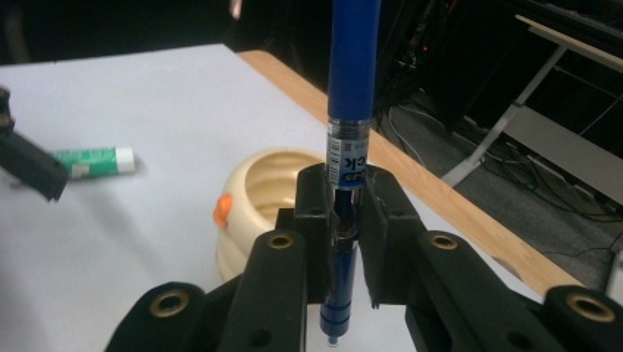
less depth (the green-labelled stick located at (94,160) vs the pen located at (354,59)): the pen
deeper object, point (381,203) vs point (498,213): point (498,213)
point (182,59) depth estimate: 487 millimetres
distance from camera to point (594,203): 1766 millimetres
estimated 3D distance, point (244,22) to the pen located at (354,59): 1404 millimetres
